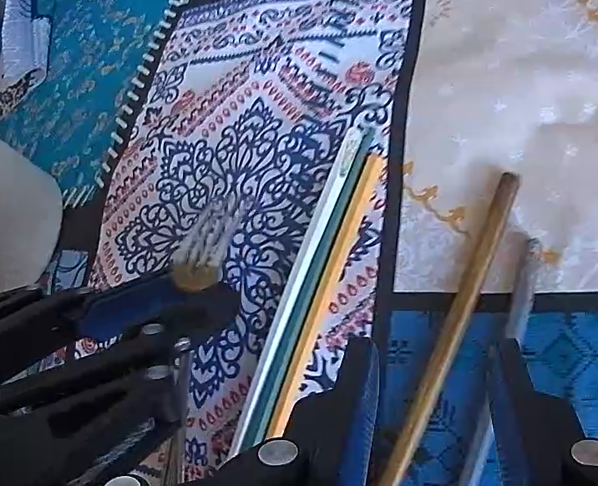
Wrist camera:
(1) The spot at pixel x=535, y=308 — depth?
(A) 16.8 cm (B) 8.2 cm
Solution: A
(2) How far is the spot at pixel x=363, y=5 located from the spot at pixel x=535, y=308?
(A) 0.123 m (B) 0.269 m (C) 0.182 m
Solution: C
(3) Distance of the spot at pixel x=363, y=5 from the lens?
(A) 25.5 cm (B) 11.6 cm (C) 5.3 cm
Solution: A
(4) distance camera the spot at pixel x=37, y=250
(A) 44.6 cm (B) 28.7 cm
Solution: B
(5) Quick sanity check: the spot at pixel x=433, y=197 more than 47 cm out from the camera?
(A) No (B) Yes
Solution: A
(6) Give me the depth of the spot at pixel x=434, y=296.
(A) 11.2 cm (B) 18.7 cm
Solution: B
